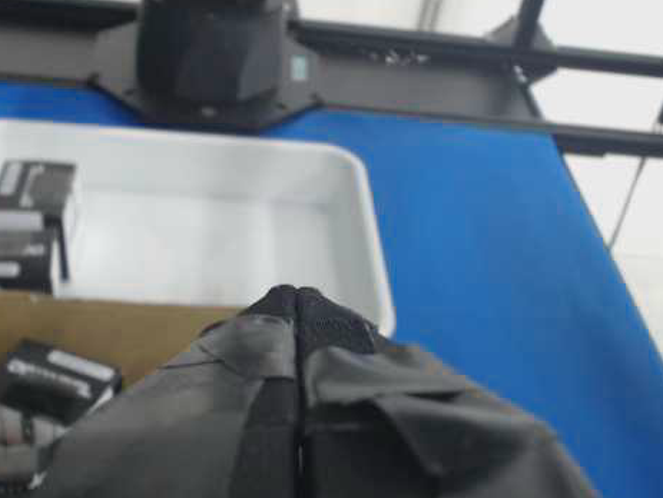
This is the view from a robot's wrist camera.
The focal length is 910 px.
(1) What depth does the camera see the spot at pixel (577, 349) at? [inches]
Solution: 23.1 in.
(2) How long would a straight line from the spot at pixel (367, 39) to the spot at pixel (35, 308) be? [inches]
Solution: Roughly 20.6 in in a straight line.
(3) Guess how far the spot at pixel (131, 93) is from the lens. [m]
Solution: The camera is 0.732 m from the spot at pixel (131, 93).
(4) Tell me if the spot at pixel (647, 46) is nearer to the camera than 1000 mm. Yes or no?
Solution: No
